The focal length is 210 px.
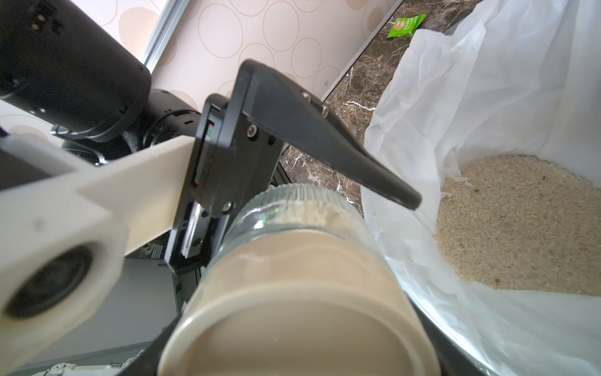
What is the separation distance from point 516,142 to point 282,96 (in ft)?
1.178

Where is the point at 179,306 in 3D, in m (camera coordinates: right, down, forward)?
(-1.336, 1.233, 2.328)

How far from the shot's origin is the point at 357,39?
677mm

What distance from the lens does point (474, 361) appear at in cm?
12.2

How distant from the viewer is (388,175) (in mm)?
86

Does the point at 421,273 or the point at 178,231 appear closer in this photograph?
the point at 178,231

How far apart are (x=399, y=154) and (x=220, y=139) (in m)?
0.188

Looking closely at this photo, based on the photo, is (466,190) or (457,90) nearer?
(457,90)

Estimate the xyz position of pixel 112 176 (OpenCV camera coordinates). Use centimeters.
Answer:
(-6.3, -0.3, 7.1)

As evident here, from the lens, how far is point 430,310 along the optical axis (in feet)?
0.456

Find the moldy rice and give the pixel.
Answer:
[309,211]

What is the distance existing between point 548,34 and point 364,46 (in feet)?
2.045

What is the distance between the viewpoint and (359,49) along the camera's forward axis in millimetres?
702

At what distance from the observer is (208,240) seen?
0.442ft

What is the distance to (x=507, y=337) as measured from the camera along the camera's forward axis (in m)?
0.140

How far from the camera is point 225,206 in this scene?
11.6 centimetres

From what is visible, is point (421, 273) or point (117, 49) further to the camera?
point (421, 273)

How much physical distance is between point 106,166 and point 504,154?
470 mm
